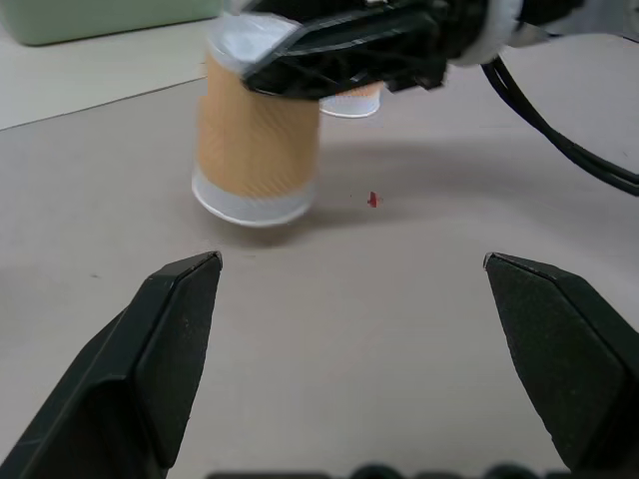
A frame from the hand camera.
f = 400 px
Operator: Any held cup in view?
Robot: Yes
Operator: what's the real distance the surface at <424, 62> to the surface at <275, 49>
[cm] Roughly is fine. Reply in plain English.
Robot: About 6 cm apart.
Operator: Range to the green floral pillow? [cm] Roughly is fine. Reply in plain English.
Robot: I can't find the green floral pillow in this picture.
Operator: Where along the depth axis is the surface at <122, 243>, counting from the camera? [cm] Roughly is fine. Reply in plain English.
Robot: About 23 cm from the camera.
